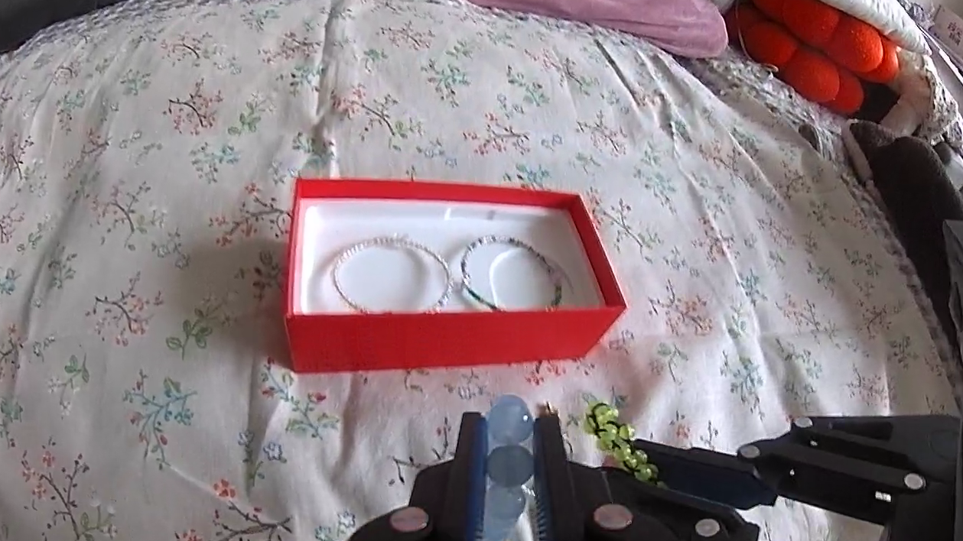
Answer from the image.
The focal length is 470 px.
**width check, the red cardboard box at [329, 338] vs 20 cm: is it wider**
No

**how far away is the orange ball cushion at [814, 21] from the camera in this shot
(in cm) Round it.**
Approximately 62 cm

